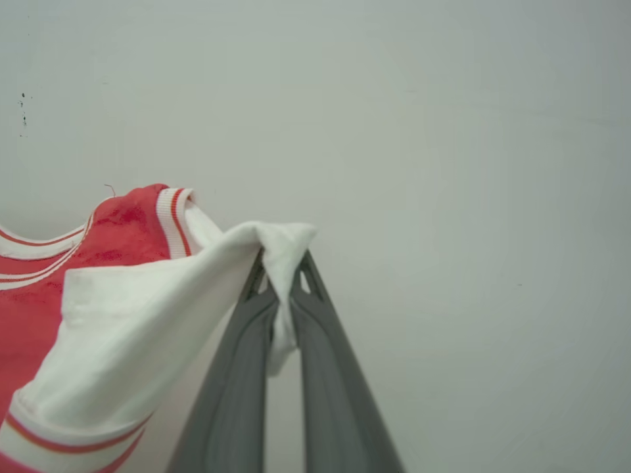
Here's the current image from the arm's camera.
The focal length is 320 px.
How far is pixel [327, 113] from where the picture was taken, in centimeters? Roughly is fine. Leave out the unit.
31

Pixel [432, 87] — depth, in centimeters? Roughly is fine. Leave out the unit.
30

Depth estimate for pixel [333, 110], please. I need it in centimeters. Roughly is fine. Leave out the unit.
31

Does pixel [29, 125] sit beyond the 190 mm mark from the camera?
yes

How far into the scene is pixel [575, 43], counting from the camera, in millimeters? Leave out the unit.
294

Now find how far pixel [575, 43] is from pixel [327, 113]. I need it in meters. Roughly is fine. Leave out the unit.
0.22

